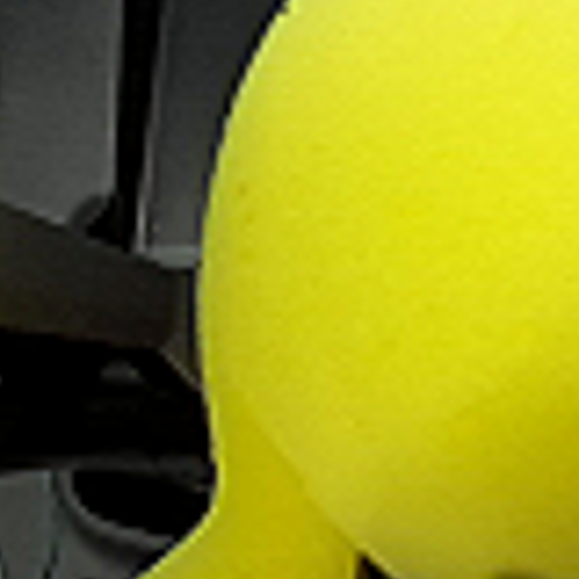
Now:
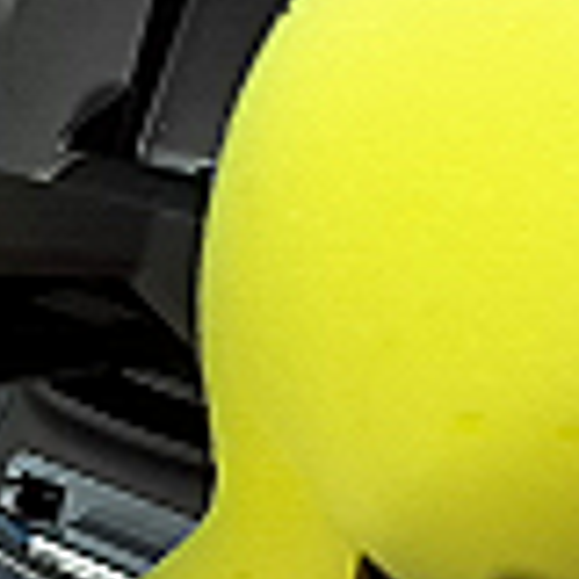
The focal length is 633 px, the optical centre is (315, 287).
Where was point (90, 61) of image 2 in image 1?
[68, 178]
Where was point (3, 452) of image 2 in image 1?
out of view
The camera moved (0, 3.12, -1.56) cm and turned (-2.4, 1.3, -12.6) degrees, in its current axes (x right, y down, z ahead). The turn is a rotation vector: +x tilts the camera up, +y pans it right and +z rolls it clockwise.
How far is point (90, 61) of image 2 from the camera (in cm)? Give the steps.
Same point in image 1: (68, 178)
Lens distortion: small
Corrected for the turn = (68, 178) rotated by (2.4, -1.3, 12.6) degrees = (82, 96)
Parallax in y = 96 - 61 = 35 px
Pixels from centre = 96 - 287 = -191 px
Depth = (focal length * move down - pixels from centre * move ahead) / parallax = (633 * 3.12 - (-191) * (-1.56)) / 35 = (1974.96 - 297.96) / 35 = 1677 / 35 = 47.9 cm
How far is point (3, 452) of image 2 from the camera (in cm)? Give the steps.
Same point in image 1: out of view, so can't triangulate
Depth: about 45.7 cm
